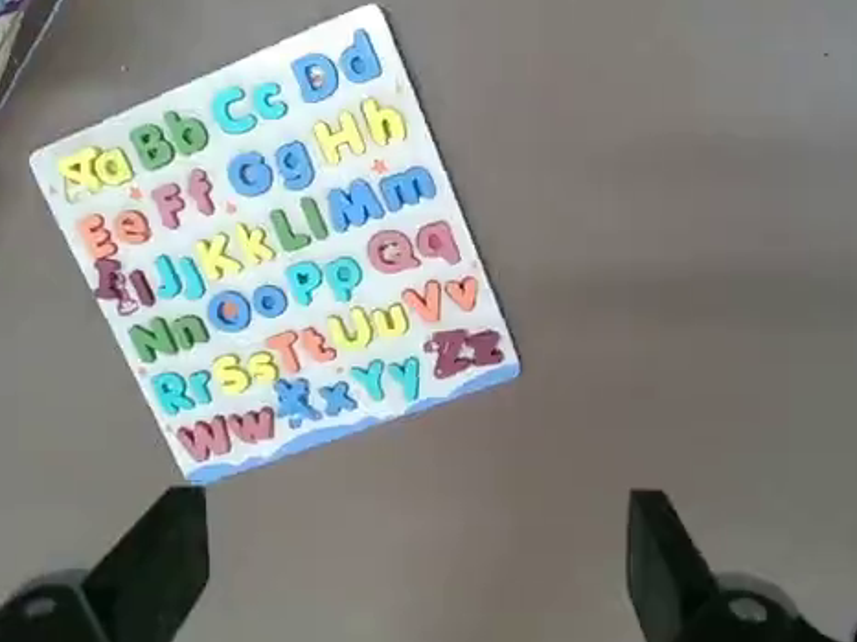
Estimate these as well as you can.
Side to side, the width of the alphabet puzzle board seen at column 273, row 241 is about 301 millimeters.
